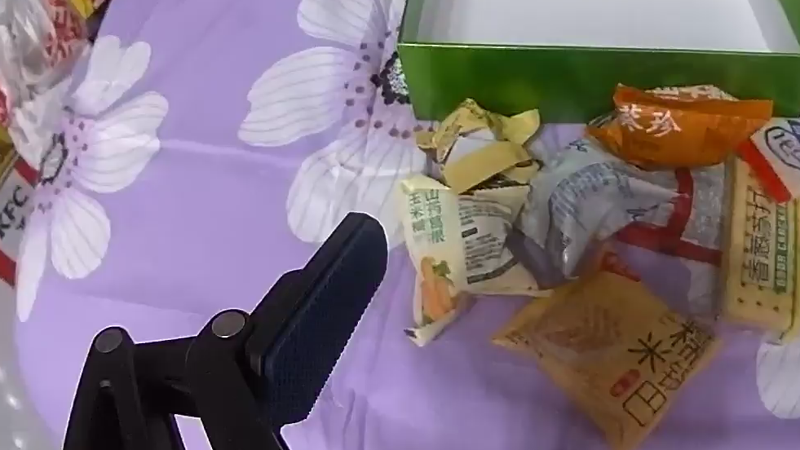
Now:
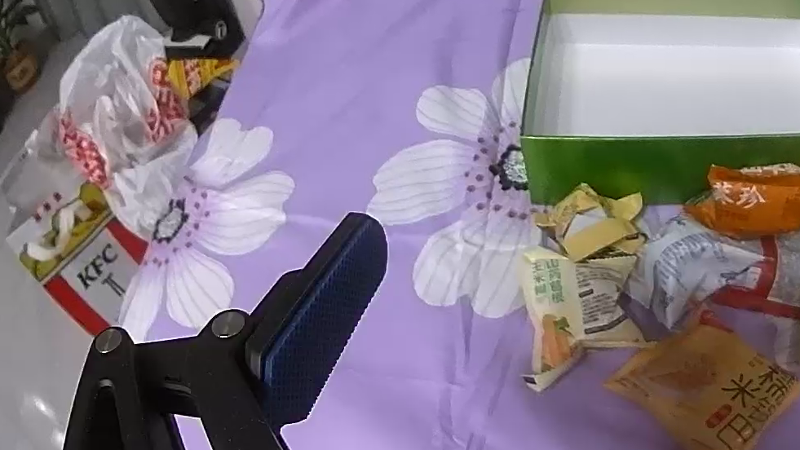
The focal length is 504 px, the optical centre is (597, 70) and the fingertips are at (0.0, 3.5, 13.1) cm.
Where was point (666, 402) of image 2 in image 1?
[562, 364]
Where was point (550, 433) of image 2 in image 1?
[437, 395]
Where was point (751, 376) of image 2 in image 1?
[661, 335]
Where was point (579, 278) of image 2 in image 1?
[461, 214]
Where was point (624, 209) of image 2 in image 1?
[517, 129]
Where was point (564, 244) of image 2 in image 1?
[445, 172]
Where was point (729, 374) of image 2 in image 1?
[636, 333]
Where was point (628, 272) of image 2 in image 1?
[520, 205]
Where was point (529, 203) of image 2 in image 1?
[414, 119]
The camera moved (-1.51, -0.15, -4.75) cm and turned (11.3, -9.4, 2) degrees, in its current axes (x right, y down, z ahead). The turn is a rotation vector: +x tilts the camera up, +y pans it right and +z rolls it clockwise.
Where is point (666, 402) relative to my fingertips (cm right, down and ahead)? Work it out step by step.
In image 1: (562, 364)
Lens distortion: too large to triangulate
Depth ≈ 21.3 cm
Right of the camera ≈ 3.5 cm
Down from the camera ≈ 16.8 cm
Offset = (right, down, depth) - fingertips = (3.5, 16.8, 21.3) - (0.0, 3.5, 13.1) = (3.5, 13.3, 8.2) cm
Would closing now pinch that exact spot? no
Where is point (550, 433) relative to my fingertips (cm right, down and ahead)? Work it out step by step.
In image 1: (437, 395)
Lens distortion: too large to triangulate
Depth ≈ 21.9 cm
Right of the camera ≈ -2.5 cm
Down from the camera ≈ 19.6 cm
Offset = (right, down, depth) - fingertips = (-2.5, 19.6, 21.9) - (0.0, 3.5, 13.1) = (-2.5, 16.1, 8.8) cm
Would closing now pinch that exact spot? no
